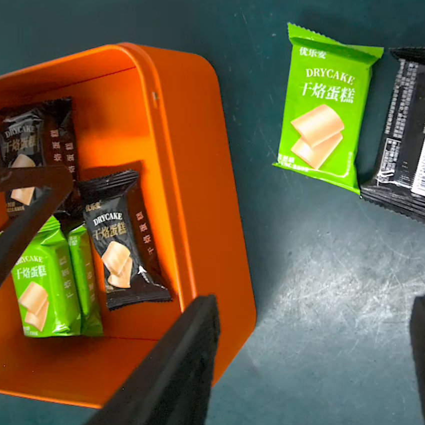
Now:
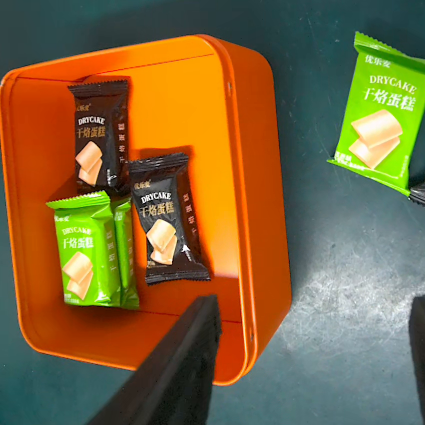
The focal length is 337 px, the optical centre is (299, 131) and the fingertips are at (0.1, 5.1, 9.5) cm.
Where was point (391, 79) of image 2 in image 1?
[328, 71]
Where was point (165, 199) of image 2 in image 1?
[117, 219]
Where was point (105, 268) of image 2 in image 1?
[61, 297]
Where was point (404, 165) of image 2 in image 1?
[349, 161]
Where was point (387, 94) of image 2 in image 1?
[325, 87]
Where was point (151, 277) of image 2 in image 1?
[112, 302]
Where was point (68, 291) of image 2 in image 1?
[26, 323]
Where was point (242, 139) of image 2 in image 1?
[171, 150]
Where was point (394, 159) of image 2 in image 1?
[338, 156]
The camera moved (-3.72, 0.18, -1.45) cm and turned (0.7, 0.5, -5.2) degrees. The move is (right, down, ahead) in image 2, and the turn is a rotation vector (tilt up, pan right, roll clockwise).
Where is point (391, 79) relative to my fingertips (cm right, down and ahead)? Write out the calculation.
In image 1: (328, 71)
Lens distortion: small
Without the rotation = (328, 71) rotated by (-0.7, -0.5, 5.2) degrees = (330, 78)
Parallax in x = 330 − 391 = -61 px
Pixels from centre = 330 − 299 = 31 px
Depth = (focal length × move right − pixels from centre × move ahead) / parallax = (337 × (-3.72) − 31 × (-1.45)) / (-61) = (-1253.64 − (-44.95)) / (-61) = -1208.69 / (-61) = 19.8 cm
Right of the camera ≈ 5.4 cm
Down from the camera ≈ -2.8 cm
From the fingertips = (right, down, depth) − fingertips = (5.4, -2.8, 19.8) − (0.1, 5.1, 9.5) = (5.3, -7.9, 10.3) cm
If I closed now, would that point be between the fingertips? no
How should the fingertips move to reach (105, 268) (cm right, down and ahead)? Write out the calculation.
In image 1: (61, 297)
Lens distortion: small
Without the rotation = (61, 297) rotated by (-0.7, -0.5, 5.2) degrees = (41, 281)
Parallax in x = 41 − 105 = -64 px
Pixels from centre = 41 − 299 = -258 px
Depth = (focal length × move right − pixels from centre × move ahead) / parallax = (337 × (-3.72) − (-258) × (-1.45)) / (-64) = (-1253.64 − 374.1) / (-64) = -1627.74 / (-64) = 25.4 cm
Right of the camera ≈ -14.7 cm
Down from the camera ≈ 9.7 cm
From the fingertips = (right, down, depth) − fingertips = (-14.7, 9.7, 25.4) − (0.1, 5.1, 9.5) = (-14.8, 4.6, 15.9) cm
If I closed now, would that point be between the fingertips? no
